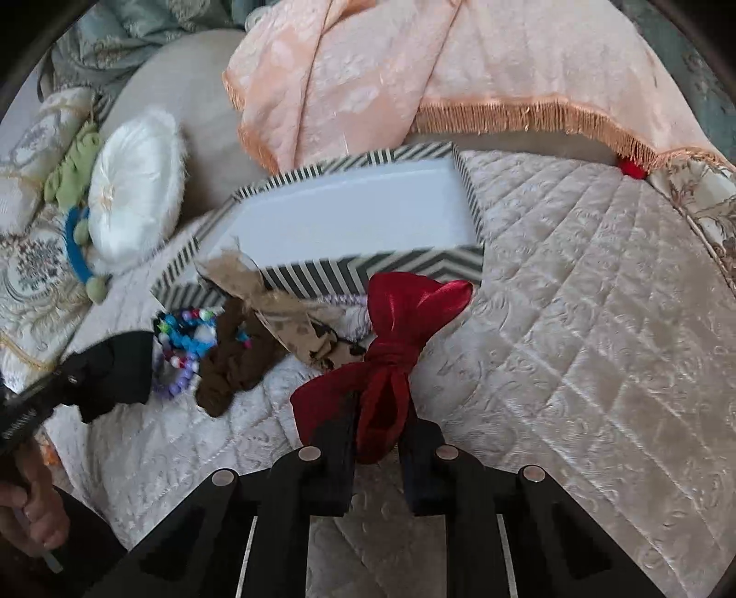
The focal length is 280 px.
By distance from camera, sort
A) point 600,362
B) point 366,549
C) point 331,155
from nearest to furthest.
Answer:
point 366,549
point 600,362
point 331,155

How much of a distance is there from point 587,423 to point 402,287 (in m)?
0.12

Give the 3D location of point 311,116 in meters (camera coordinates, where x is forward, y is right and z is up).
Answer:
(0.364, -0.097, 0.342)

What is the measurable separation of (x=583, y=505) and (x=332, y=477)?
11.5 cm

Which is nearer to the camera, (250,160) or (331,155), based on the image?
(331,155)

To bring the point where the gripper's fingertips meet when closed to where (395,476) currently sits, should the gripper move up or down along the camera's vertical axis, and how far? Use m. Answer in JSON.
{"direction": "down", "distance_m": 0.033}

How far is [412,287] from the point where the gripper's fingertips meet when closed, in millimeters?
59

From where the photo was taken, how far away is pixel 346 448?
7.9cm

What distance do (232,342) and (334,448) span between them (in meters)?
0.13

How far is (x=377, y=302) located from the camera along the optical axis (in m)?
0.14

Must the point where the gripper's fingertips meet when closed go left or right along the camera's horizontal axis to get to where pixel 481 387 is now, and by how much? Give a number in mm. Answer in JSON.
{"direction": "right", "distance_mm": 57}

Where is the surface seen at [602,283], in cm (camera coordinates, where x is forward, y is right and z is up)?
(15.4, 16.9, 3.1)

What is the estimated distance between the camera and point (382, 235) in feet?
0.80

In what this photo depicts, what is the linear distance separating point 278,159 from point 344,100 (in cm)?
16.5

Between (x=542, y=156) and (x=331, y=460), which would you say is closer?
(x=331, y=460)

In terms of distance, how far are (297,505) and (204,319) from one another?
21.6cm

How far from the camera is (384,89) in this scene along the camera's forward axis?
0.30 meters

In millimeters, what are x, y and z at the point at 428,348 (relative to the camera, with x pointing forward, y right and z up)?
(162, 34, -13)

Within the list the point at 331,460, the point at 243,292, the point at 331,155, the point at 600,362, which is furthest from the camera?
the point at 331,155

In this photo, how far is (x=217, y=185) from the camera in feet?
1.68

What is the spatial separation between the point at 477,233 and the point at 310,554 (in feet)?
0.70

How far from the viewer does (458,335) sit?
0.534 ft

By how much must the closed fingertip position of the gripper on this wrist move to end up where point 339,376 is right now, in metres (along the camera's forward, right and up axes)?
(-0.003, -0.015, 0.014)

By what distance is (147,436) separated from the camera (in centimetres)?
16.4

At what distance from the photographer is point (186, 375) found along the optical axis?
19.0 centimetres

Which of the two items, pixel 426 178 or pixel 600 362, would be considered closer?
pixel 600 362

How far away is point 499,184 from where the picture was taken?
0.27 metres
